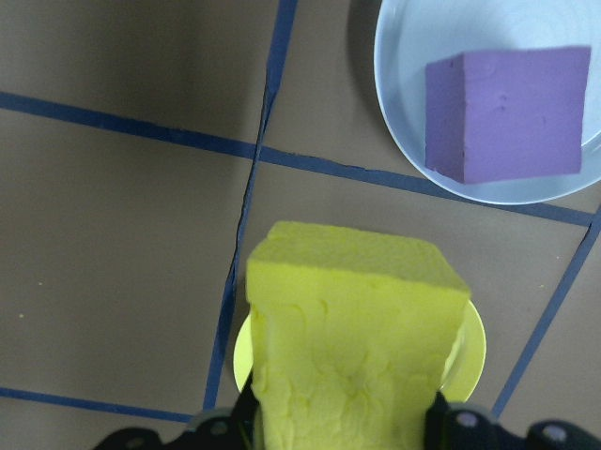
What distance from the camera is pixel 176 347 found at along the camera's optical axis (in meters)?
0.333

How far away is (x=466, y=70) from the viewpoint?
0.192 metres

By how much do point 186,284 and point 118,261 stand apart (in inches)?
1.92

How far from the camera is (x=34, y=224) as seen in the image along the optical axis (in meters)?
0.290

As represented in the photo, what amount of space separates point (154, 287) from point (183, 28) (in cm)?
17.4

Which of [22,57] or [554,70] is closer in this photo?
[554,70]

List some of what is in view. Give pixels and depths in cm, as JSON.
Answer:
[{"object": "yellow block", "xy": [352, 352], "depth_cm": 11.6}, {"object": "small yellow plate", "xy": [470, 356], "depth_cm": 32.5}]

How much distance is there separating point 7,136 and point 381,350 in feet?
0.878

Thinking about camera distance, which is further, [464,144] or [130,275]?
[130,275]

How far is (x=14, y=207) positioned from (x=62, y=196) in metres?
0.034

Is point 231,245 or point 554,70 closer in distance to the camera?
point 554,70

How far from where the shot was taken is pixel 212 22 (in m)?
0.242

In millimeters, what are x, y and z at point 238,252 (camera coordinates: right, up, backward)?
(-46, -20, -300)

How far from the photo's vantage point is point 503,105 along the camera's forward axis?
0.196m

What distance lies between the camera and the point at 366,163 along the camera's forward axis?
0.911 feet

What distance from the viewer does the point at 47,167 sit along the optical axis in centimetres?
27.4

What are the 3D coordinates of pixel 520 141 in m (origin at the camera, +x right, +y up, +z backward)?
(0.100, 0.039, -0.200)

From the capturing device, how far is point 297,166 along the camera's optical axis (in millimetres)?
277
